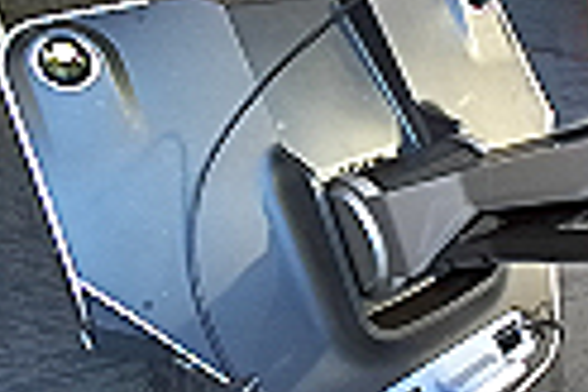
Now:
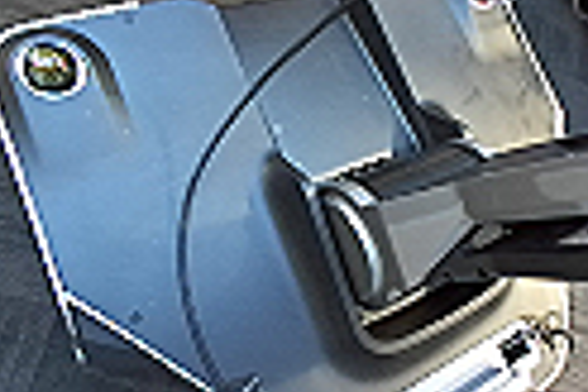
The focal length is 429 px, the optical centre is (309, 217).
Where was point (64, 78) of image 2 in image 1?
moved
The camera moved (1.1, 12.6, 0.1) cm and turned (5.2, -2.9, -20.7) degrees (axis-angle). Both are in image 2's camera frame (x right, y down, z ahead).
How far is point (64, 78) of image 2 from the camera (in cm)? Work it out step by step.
Same point in image 1: it moved, so can't triangulate
Depth ≈ 38.0 cm
